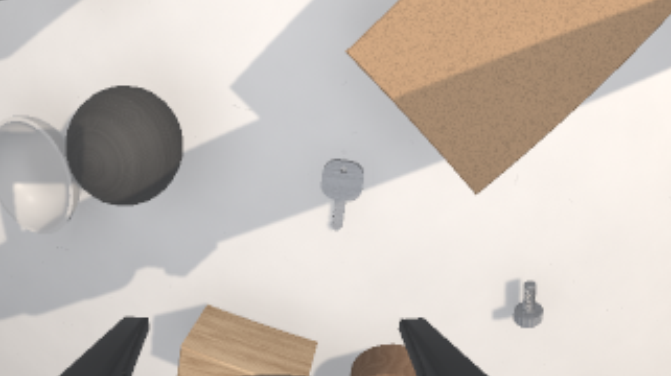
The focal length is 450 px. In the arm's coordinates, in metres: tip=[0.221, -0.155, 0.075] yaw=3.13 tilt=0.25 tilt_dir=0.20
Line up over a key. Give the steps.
Key: at (341, 186)
Spot straight below the gripper: (331, 179)
Gap right in the image ≈ 0.006 m
Gap up in the image ≈ -0.004 m
Image right, in the arm's axes = (cos(yaw), sin(yaw)) = (cos(3.13), sin(3.13)) = (-1.000, 0.012)
Image up, in the arm's axes = (-sin(yaw), cos(yaw)) = (-0.012, -1.000)
Move = gap right * image right + gap up * image up = 0.006 * (-1.000, 0.012) + (-0.004) * (-0.012, -1.000) = (-0.006, 0.004) m
Target = tip + move = (0.221, -0.155) + (-0.006, 0.004) = (0.215, -0.151) m
Length of the move = sqrt((-0.006)^2 + 0.004^2) = 0.007 m
Lined up before the move (within 0.02 m)? 0.007 < 0.02, so yes
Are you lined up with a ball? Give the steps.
Ball: at (124, 145)
Spot straight below the gripper: (331, 179)
Gap right in the image ≈ -0.094 m
Gap up in the image ≈ 0.029 m
Image right, in the arm's axes = (cos(yaw), sin(yaw)) = (cos(3.13), sin(3.13)) = (-1.000, 0.012)
Image up, in the arm's axes = (-sin(yaw), cos(yaw)) = (-0.012, -1.000)
Move = gap right * image right + gap up * image up = -0.094 * (-1.000, 0.012) + 0.029 * (-0.012, -1.000) = (0.094, -0.030) m
Target = tip + move = (0.221, -0.155) + (0.094, -0.030) = (0.315, -0.185) m
Length of the move = sqrt(0.094^2 + (-0.030)^2) = 0.099 m
Lined up (within 0.02 m)? 0.099 >= 0.02, so no
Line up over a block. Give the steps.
Block: at (239, 349)
Spot straight below the gripper: (331, 179)
Gap right in the image ≈ -0.048 m
Gap up in the image ≈ -0.112 m
Image right, in the arm's axes = (cos(yaw), sin(yaw)) = (cos(3.13), sin(3.13)) = (-1.000, 0.012)
Image up, in the arm's axes = (-sin(yaw), cos(yaw)) = (-0.012, -1.000)
Move = gap right * image right + gap up * image up = -0.048 * (-1.000, 0.012) + (-0.112) * (-0.012, -1.000) = (0.049, 0.111) m
Target = tip + move = (0.221, -0.155) + (0.049, 0.111) = (0.270, -0.044) m
Length of the move = sqrt(0.049^2 + 0.111^2) = 0.121 m
Lined up before the move (within 0.02 m)? 0.121 >= 0.02, so no
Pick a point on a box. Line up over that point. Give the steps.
Box: at (525, 15)
Spot straight below the gripper: (331, 179)
Gap right in the image ≈ 0.075 m
Gap up in the image ≈ 0.096 m
Image right, in the arm's axes = (cos(yaw), sin(yaw)) = (cos(3.13), sin(3.13)) = (-1.000, 0.012)
Image up, in the arm's axes = (-sin(yaw), cos(yaw)) = (-0.012, -1.000)
Move = gap right * image right + gap up * image up = 0.075 * (-1.000, 0.012) + 0.096 * (-0.012, -1.000) = (-0.076, -0.095) m
Target = tip + move = (0.221, -0.155) + (-0.076, -0.095) = (0.145, -0.250) m
Length of the move = sqrt((-0.076)^2 + (-0.095)^2) = 0.122 m
Lined up before the move (within 0.02 m)? 0.122 >= 0.02, so no
